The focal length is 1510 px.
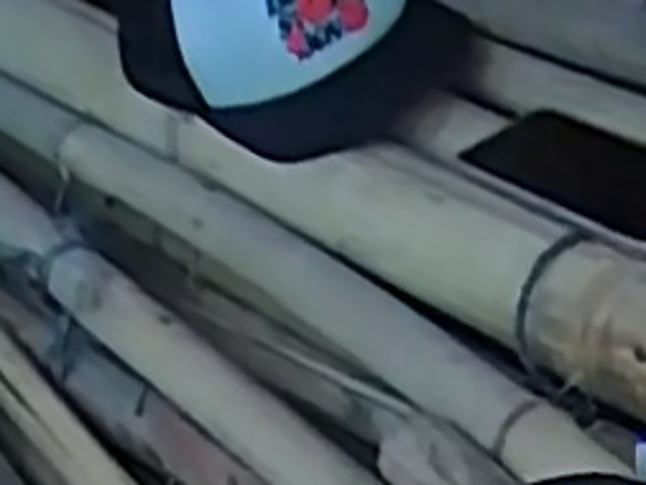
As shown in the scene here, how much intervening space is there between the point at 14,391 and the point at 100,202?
188mm

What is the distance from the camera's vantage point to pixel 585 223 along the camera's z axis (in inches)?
31.70

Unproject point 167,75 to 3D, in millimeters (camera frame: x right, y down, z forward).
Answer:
(-104, -112, 1034)

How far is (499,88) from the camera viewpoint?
3.197 ft

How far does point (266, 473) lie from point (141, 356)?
0.130 m

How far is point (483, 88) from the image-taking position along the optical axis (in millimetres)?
977

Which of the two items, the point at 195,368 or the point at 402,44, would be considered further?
the point at 402,44

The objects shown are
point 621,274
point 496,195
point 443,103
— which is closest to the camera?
point 621,274

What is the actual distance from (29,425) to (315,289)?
237 millimetres

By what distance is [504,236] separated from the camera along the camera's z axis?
0.858 meters

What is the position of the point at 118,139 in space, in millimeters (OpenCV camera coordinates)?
(-146, -74, 1111)

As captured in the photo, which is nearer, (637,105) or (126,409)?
(637,105)

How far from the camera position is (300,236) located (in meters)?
0.938

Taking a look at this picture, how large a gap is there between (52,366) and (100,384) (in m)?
0.048

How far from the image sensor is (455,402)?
0.757 metres

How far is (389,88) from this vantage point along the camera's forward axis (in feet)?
3.208

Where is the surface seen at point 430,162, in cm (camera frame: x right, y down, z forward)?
(6.6, -4.9, 92.4)

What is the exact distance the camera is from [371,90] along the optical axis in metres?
0.978

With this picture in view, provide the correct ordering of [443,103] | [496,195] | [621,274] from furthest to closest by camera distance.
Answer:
[443,103] → [496,195] → [621,274]

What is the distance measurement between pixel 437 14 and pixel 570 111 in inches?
6.67

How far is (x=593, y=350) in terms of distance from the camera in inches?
30.52

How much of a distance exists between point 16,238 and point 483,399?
0.420 metres

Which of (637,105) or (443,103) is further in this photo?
(443,103)
